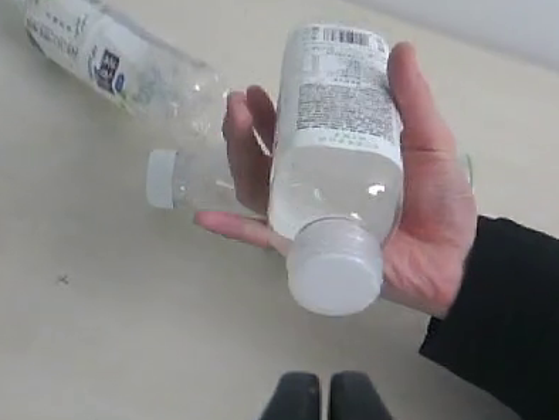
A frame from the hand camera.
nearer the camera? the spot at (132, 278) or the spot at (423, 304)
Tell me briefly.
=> Looks like the spot at (423, 304).
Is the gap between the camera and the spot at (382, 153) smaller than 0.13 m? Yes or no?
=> No.
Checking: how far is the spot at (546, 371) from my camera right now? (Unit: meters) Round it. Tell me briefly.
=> 0.33 m.
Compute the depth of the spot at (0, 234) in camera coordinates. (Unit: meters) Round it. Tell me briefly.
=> 0.51 m, roughly.
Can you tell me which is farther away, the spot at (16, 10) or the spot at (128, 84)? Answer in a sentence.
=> That would be the spot at (16, 10).
